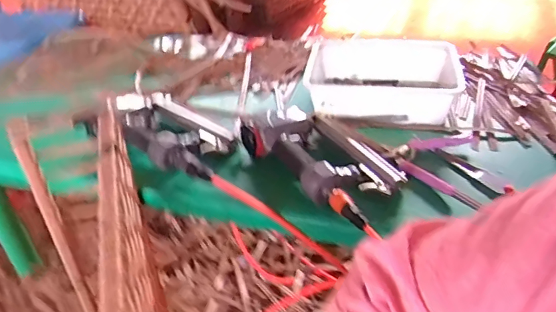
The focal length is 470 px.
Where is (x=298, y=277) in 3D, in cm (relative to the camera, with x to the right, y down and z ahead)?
(5.0, 30.3, 116.7)

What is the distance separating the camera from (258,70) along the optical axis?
104.0cm

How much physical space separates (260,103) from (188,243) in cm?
57.0

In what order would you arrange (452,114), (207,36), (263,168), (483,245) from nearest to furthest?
(483,245), (263,168), (452,114), (207,36)

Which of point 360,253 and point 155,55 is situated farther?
point 155,55

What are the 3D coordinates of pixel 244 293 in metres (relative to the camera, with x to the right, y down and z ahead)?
(-0.081, 0.333, 1.134)

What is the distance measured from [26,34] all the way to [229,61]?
74.4cm

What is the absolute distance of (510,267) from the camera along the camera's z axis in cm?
23.7

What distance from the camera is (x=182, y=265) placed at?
1.242 meters

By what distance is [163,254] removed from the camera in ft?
4.247

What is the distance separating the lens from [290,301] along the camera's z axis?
1.080 metres

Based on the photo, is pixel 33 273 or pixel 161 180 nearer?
pixel 161 180

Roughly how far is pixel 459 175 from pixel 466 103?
21.5 cm

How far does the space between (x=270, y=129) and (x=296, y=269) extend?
554 millimetres

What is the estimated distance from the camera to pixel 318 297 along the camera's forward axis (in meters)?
1.094

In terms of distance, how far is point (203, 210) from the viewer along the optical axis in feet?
2.377

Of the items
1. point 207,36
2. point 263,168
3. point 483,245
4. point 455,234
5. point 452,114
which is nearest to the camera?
point 483,245

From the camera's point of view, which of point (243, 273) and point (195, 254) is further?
point (195, 254)

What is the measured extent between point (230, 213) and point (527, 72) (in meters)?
0.662

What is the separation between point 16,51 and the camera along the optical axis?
139.9 centimetres

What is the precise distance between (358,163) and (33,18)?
125.9 cm

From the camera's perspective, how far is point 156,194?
0.735 meters

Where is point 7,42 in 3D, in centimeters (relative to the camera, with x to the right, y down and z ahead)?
(-81.5, -34.2, 141.5)
